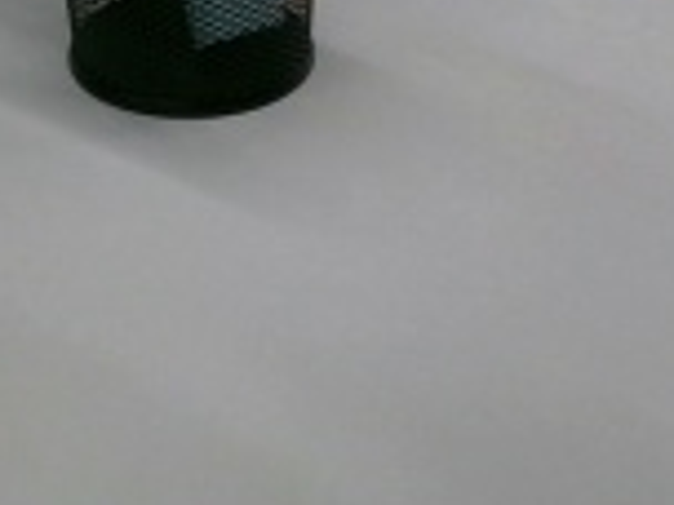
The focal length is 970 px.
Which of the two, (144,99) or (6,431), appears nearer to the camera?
(6,431)

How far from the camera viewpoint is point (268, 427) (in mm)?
207

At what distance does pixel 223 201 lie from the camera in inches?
10.57

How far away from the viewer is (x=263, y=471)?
198 millimetres

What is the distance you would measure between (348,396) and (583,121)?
14.3cm

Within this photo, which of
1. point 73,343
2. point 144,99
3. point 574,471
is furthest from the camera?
point 144,99

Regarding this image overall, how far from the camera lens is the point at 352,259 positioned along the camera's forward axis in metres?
0.252

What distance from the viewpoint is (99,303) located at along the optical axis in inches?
9.24

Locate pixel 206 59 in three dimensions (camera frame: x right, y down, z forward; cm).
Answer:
(-4.0, -5.8, 29.1)

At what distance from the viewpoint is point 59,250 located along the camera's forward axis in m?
0.248

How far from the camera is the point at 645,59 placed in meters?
0.344

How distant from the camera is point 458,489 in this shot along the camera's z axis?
7.75 inches

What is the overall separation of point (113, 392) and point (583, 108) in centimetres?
18.4

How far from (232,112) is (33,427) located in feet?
0.434

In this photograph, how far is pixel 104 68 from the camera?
0.299 metres

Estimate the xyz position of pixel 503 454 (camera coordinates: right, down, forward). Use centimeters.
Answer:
(3.5, 4.3, 20.5)

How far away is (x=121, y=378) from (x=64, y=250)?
0.161ft

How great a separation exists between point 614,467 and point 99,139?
174mm

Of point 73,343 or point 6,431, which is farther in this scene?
point 73,343

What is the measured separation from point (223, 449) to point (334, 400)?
0.028 metres

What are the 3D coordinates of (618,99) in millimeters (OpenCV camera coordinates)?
(94, -51, 322)

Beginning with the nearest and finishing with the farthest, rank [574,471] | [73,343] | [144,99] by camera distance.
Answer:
[574,471] < [73,343] < [144,99]

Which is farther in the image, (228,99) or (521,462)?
(228,99)
